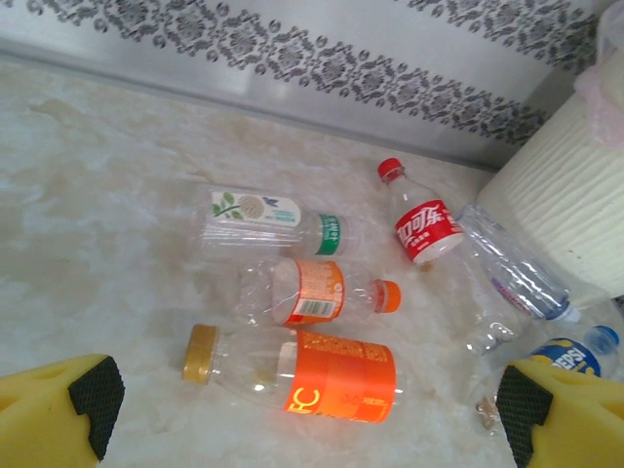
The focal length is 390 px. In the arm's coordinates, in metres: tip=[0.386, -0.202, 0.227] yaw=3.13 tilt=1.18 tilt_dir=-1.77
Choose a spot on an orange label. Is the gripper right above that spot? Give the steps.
Orange label: at (322, 375)
Where the gripper would land: below the image
Error right in the image ≈ 0.077 m
Error up in the image ≈ 0.058 m
Image right, in the arm's axes = (cos(yaw), sin(yaw)) = (cos(3.13), sin(3.13)) = (-1.000, 0.012)
Image up, in the arm's axes = (-sin(yaw), cos(yaw)) = (-0.012, -1.000)
Move = error right × image right + error up × image up = 0.077 × (-1.000, 0.012) + 0.058 × (-0.012, -1.000) = (-0.078, -0.057) m
Goal = tip + move = (0.386, -0.202) + (-0.078, -0.057) = (0.308, -0.259) m
Distance to move = √((-0.078)² + (-0.057)²) = 0.097 m
Lined up (within 0.02 m)? 0.097 ≥ 0.02, so no
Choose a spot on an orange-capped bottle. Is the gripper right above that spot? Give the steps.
Orange-capped bottle: at (307, 292)
Where the gripper would land: below the image
Error right in the image ≈ 0.067 m
Error up in the image ≈ 0.121 m
Image right, in the arm's axes = (cos(yaw), sin(yaw)) = (cos(3.13), sin(3.13)) = (-1.000, 0.012)
Image up, in the arm's axes = (-sin(yaw), cos(yaw)) = (-0.012, -1.000)
Move = error right × image right + error up × image up = 0.067 × (-1.000, 0.012) + 0.121 × (-0.012, -1.000) = (-0.068, -0.120) m
Goal = tip + move = (0.386, -0.202) + (-0.068, -0.120) = (0.318, -0.322) m
Distance to move = √((-0.068)² + (-0.120)²) = 0.138 m
Lined up (within 0.02 m)? 0.138 ≥ 0.02, so no
